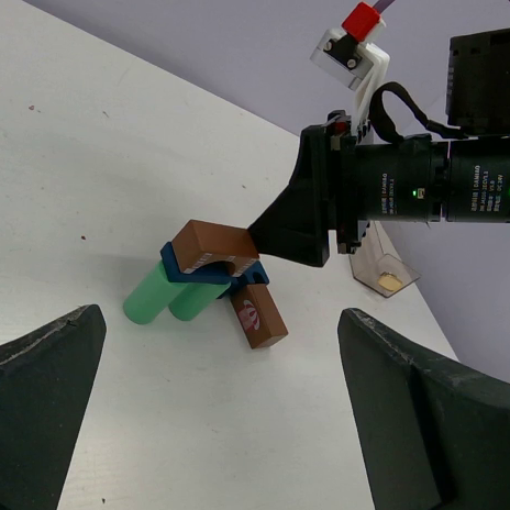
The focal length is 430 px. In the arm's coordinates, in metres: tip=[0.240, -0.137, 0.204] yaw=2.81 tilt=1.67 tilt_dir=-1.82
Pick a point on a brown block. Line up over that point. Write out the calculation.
Brown block: pixel (254, 305)
Spot straight below the gripper: (31, 481)
Error right in the image ≈ 0.144 m
Error up in the image ≈ 0.193 m
Image right, in the arm's axes = (cos(yaw), sin(yaw)) = (cos(2.81), sin(2.81)) = (-0.946, 0.326)
Image up, in the arm's axes = (-sin(yaw), cos(yaw)) = (-0.326, -0.946)
Move = error right × image right + error up × image up = 0.144 × (-0.946, 0.326) + 0.193 × (-0.326, -0.946) = (-0.199, -0.136) m
Goal = tip + move = (0.240, -0.137) + (-0.199, -0.136) = (0.041, -0.273) m
Length of the move = √((-0.199)² + (-0.136)²) = 0.241 m
Lined up before moving (within 0.02 m)? 0.241 ≥ 0.02, so no
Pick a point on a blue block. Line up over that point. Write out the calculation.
Blue block: pixel (214, 274)
Spot straight below the gripper: (31, 481)
Error right in the image ≈ 0.066 m
Error up in the image ≈ 0.151 m
Image right, in the arm's axes = (cos(yaw), sin(yaw)) = (cos(2.81), sin(2.81)) = (-0.946, 0.326)
Image up, in the arm's axes = (-sin(yaw), cos(yaw)) = (-0.326, -0.946)
Move = error right × image right + error up × image up = 0.066 × (-0.946, 0.326) + 0.151 × (-0.326, -0.946) = (-0.112, -0.121) m
Goal = tip + move = (0.240, -0.137) + (-0.112, -0.121) = (0.128, -0.258) m
Length of the move = √((-0.112)² + (-0.121)²) = 0.165 m
Lined up before moving (within 0.02 m)? 0.165 ≥ 0.02, so no
